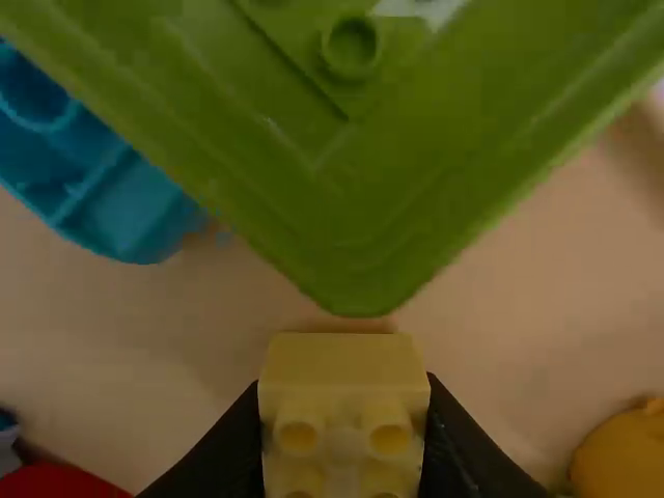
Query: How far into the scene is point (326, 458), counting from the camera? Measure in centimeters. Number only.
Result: 7.5
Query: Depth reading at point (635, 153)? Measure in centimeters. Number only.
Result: 8.3
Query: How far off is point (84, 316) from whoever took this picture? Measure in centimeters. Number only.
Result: 10.2
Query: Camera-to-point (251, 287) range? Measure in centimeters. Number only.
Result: 9.9
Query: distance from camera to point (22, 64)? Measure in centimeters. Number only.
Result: 6.3
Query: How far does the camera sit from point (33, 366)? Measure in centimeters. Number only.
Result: 10.8
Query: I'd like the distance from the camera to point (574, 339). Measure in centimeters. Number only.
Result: 10.1
